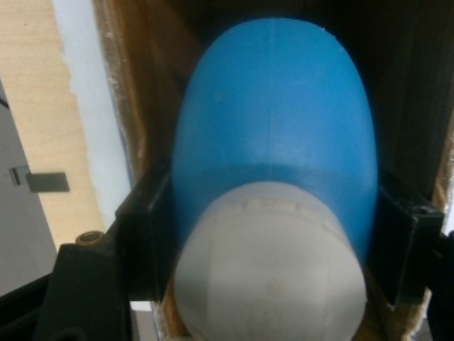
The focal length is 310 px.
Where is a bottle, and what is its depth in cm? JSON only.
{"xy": [275, 158], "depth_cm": 7.3}
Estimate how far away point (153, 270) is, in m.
0.073
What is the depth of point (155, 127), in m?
0.094
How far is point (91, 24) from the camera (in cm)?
24.2
